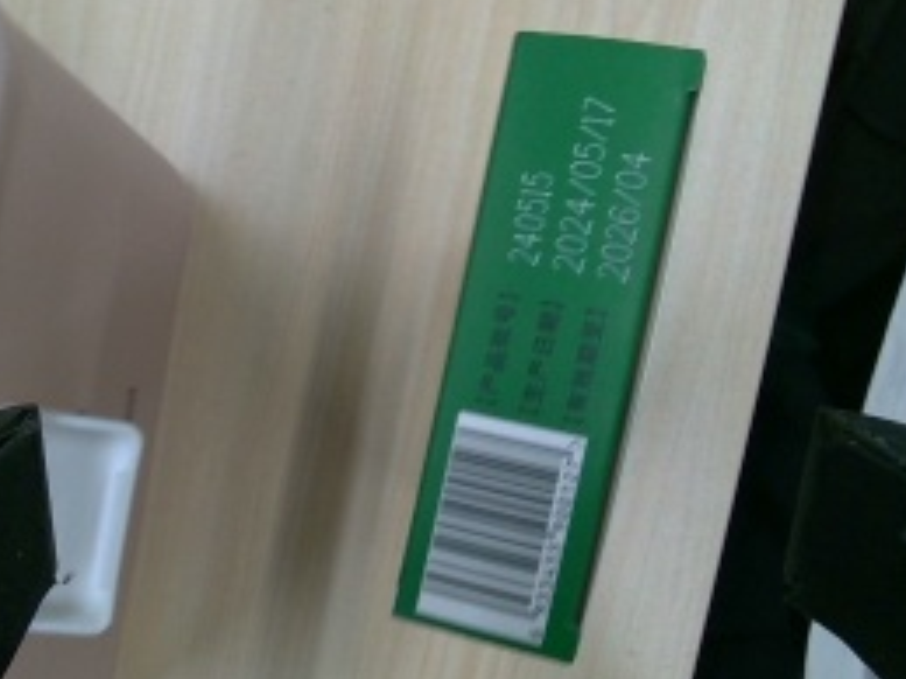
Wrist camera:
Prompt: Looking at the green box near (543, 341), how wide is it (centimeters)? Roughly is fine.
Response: about 3 centimeters

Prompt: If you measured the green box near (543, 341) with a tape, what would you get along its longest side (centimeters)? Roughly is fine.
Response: about 9 centimeters

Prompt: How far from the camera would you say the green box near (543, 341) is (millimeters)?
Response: about 112 millimeters

